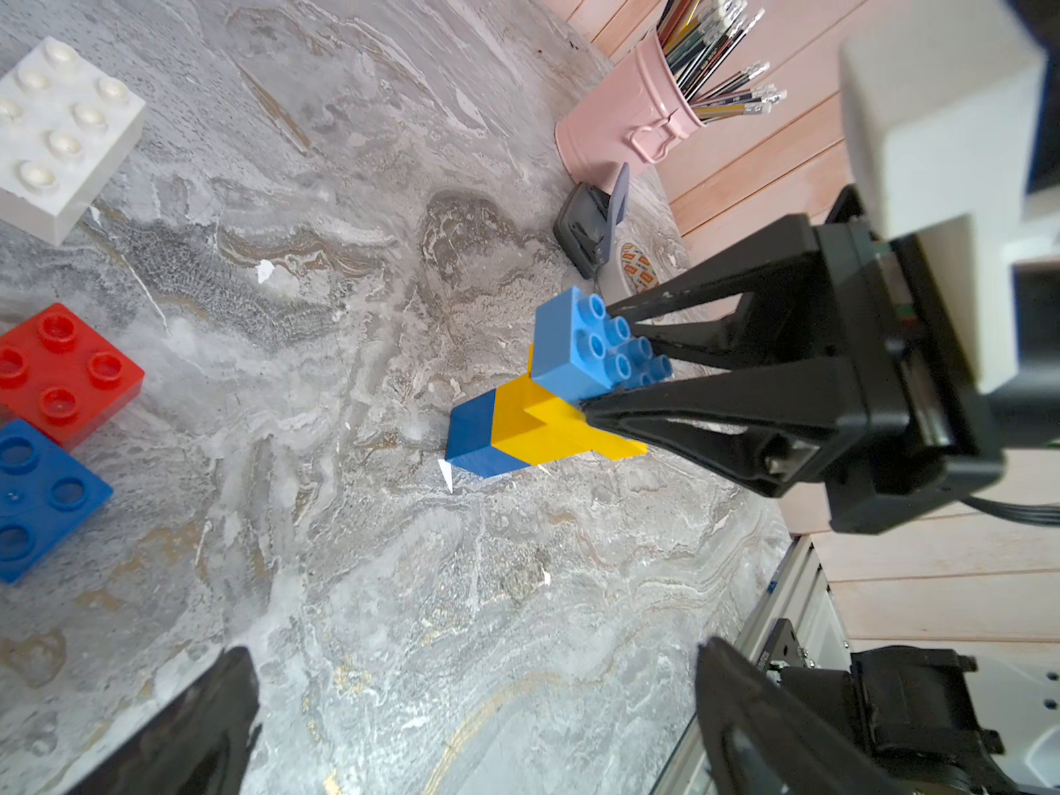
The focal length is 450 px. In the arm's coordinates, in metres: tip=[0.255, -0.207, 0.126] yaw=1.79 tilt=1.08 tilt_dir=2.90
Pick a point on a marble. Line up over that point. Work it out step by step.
Marble: pixel (383, 530)
Where the gripper would land: (292, 647)
Error right in the picture ≈ 0.035 m
Error up in the picture ≈ 0.046 m
Picture right, in the arm's axes = (cos(yaw), sin(yaw)) = (cos(1.79), sin(1.79)) = (-0.217, 0.976)
Picture up, in the arm's axes = (-sin(yaw), cos(yaw)) = (-0.976, -0.217)
Move = error right · picture right + error up · picture up = 0.035 · (-0.217, 0.976) + 0.046 · (-0.976, -0.217) = (-0.052, 0.024) m
Target = tip + move = (0.255, -0.207) + (-0.052, 0.024) = (0.203, -0.183) m
Distance to move = √((-0.052)² + 0.024²) = 0.057 m
Lined up to begin with (within 0.02 m)? 0.057 ≥ 0.02, so no
